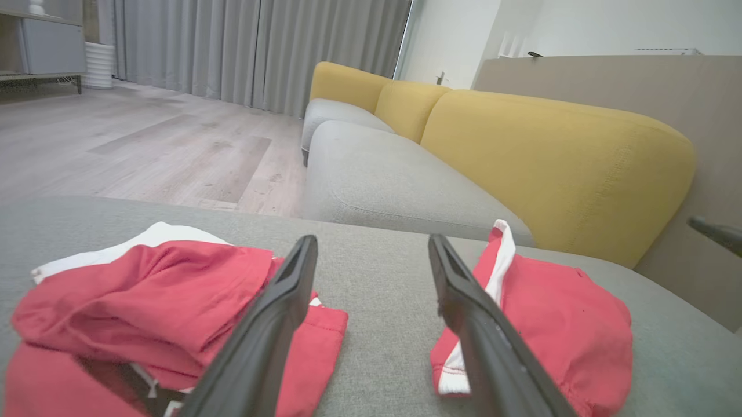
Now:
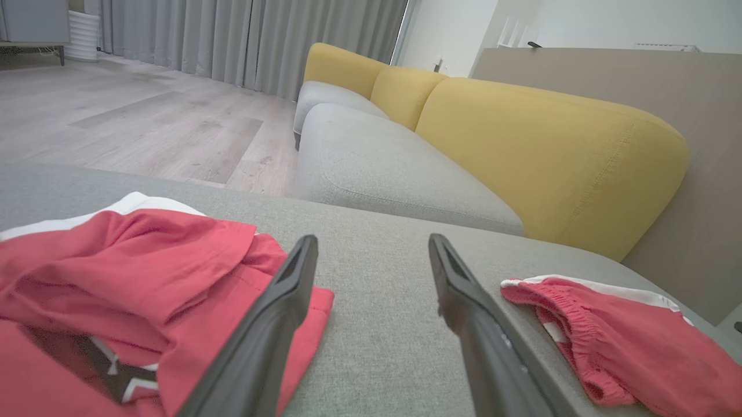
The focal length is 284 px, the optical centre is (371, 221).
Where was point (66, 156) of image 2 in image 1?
[86, 182]
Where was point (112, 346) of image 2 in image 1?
[152, 371]
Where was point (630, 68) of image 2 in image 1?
[631, 73]
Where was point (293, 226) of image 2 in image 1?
hidden
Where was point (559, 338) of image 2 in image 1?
hidden
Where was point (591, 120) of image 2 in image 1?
[594, 128]
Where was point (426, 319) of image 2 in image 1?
[437, 336]
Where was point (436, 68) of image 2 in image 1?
[438, 81]
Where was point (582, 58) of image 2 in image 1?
[583, 66]
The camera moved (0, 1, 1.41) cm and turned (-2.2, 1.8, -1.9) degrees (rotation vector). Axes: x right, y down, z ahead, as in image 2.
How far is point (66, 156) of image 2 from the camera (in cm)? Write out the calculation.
Same point in image 1: (86, 182)
Lens distortion: too large to triangulate
Estimated depth ≈ 95.0 cm
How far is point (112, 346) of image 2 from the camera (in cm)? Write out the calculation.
Same point in image 1: (152, 371)
Lens distortion: too large to triangulate
Estimated depth ≈ 11.4 cm
